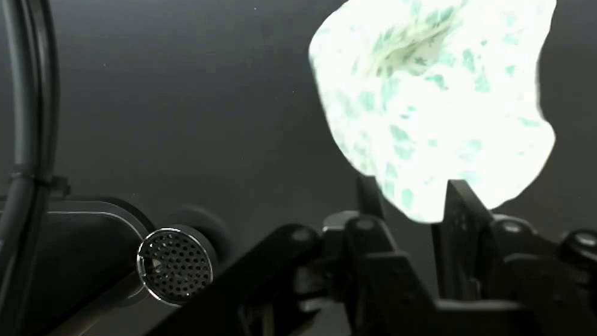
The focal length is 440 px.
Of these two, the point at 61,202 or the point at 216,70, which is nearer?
the point at 216,70

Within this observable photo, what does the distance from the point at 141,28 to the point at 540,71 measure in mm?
391

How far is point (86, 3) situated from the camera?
476 millimetres

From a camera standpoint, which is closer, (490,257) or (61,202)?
(490,257)

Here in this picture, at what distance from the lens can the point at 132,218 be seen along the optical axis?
0.515 metres

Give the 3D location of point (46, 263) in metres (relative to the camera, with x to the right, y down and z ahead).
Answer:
(-0.230, 0.087, 0.429)

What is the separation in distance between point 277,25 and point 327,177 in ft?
0.520

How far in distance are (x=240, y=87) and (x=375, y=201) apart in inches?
13.15

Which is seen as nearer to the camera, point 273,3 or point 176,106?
point 273,3

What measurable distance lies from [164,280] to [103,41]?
0.262 m

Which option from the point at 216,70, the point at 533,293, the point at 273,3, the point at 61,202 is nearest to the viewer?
the point at 533,293

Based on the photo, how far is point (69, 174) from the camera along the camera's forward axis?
536 millimetres

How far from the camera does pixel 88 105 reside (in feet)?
1.662

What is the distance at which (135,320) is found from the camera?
0.552m

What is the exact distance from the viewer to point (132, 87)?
1.597 feet

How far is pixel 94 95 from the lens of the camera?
0.501 meters

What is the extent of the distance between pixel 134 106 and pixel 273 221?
19.5 centimetres

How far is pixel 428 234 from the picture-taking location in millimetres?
428

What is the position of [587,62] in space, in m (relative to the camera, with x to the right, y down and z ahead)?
(0.250, -0.092, 0.363)

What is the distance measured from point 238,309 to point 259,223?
1.293ft

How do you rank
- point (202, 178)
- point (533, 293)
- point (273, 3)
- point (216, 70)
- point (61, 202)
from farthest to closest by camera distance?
1. point (61, 202)
2. point (202, 178)
3. point (216, 70)
4. point (273, 3)
5. point (533, 293)

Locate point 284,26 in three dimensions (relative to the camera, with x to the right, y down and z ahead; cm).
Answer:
(-1.4, -13.7, 42.8)

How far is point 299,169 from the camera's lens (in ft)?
1.503
